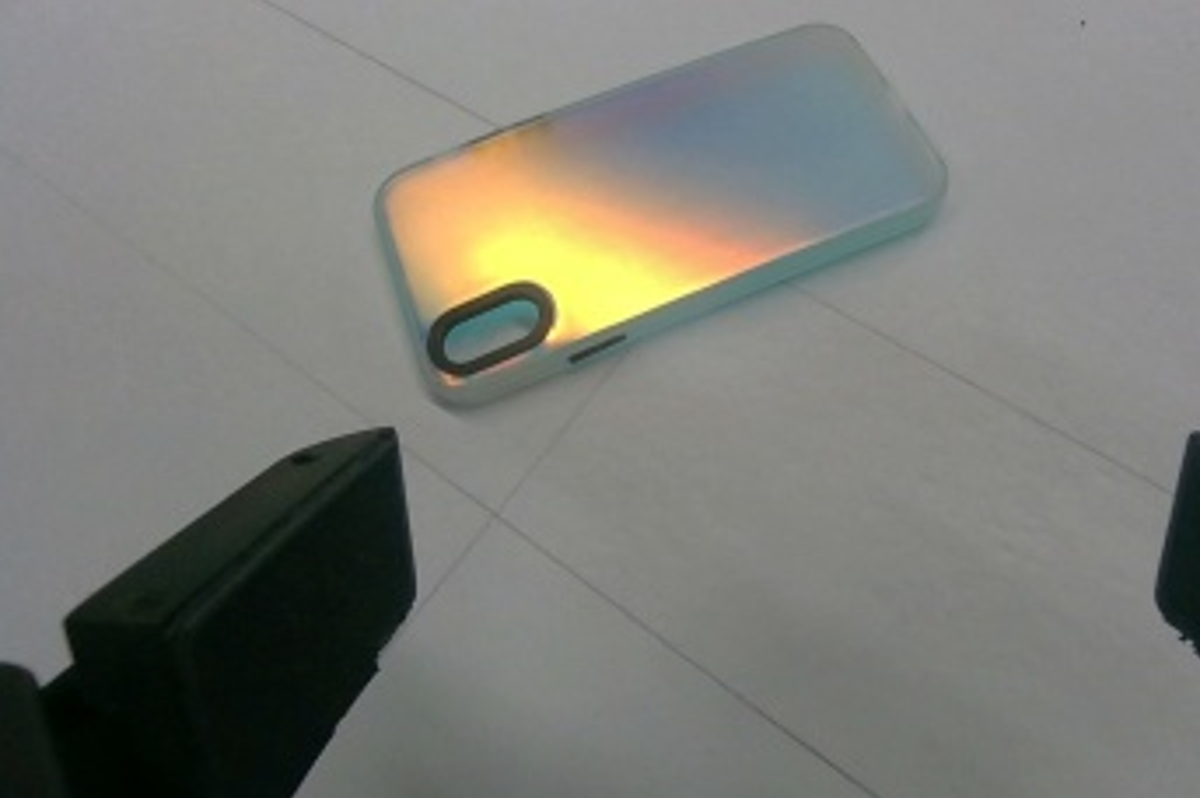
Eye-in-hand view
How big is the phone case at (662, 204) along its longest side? about 5.9 inches
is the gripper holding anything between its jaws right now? no, it's empty
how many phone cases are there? just one
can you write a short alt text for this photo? a shiny, iridescent phone case lies on a pale surface with thin lines, in front of a dark gripper.
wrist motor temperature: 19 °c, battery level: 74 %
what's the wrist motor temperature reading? the wrist motor is at 19 °c.
